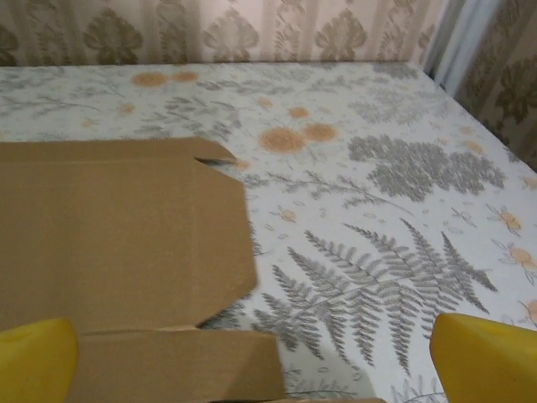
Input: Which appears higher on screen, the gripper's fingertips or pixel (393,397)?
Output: the gripper's fingertips
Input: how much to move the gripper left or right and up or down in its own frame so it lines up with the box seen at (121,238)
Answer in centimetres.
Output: left by 8.0 cm, down by 4.5 cm
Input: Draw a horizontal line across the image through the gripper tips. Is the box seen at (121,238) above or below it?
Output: above
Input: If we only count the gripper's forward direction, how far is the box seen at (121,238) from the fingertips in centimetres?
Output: 12.3 cm
